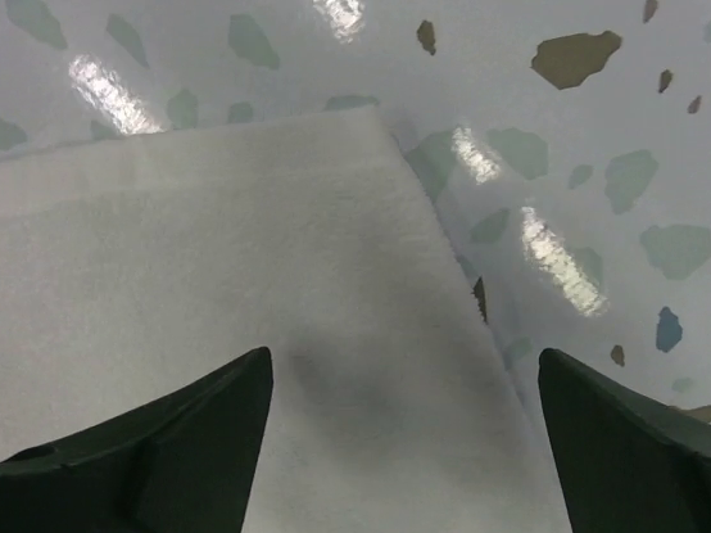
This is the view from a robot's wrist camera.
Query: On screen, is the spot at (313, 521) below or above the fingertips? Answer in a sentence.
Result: In the image, the spot at (313, 521) is below the fingertips.
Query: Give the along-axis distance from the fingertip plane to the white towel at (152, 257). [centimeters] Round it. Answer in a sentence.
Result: In the pointing direction, the distance still to close between the jaws and the white towel is 3 cm.
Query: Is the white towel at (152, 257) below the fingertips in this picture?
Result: No.
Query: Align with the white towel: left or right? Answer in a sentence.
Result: Relative to the gripper, the white towel is on the left.
